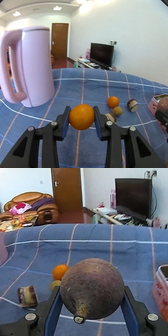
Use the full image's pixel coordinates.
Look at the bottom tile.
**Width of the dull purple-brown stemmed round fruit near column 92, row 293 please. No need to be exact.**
0.05 metres

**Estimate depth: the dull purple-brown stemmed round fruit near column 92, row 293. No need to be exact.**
0.09 metres

